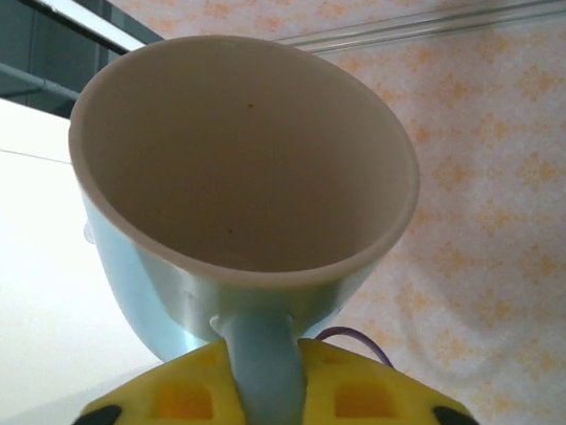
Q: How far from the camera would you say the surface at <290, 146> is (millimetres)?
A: 141mm.
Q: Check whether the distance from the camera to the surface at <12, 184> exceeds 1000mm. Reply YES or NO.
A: YES.
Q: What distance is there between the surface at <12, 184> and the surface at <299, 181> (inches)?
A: 68.2in.
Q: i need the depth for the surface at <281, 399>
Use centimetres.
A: 6.7cm.
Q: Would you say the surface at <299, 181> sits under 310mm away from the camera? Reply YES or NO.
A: YES.
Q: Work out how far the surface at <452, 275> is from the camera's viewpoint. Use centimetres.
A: 67.3cm.
